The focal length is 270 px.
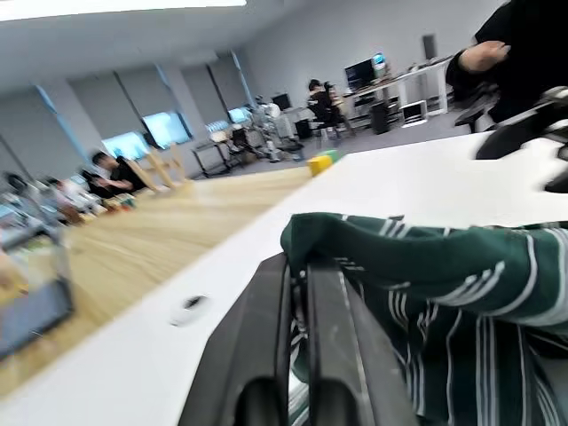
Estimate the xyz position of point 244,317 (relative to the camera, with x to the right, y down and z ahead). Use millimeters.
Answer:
(-10, 20, 62)

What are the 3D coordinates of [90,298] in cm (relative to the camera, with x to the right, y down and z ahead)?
(-37.1, 12.4, 50.0)

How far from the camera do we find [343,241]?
83 millimetres

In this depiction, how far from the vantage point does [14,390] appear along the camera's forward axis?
340 millimetres

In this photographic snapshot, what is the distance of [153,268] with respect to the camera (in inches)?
20.79

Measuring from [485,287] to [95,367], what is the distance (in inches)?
15.63

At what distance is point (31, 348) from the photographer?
416 millimetres

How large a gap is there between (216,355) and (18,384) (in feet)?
1.609

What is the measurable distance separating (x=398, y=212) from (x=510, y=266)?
0.321 meters

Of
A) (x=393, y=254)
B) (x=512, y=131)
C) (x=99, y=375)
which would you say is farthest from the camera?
(x=99, y=375)

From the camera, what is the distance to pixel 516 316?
0.105 meters

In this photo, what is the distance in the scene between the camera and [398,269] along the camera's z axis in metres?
0.081

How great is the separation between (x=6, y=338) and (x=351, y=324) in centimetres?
67.9

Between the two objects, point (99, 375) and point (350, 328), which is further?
point (99, 375)

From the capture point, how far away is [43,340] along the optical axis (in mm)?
429

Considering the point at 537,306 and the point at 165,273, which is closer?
the point at 537,306

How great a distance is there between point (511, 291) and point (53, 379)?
1.494ft

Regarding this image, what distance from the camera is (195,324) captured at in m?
0.325

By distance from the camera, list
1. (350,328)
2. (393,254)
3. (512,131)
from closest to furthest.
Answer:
(350,328) < (393,254) < (512,131)

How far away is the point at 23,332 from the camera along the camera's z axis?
0.463m

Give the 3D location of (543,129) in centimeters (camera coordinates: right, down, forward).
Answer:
(20.1, -8.2, 21.1)
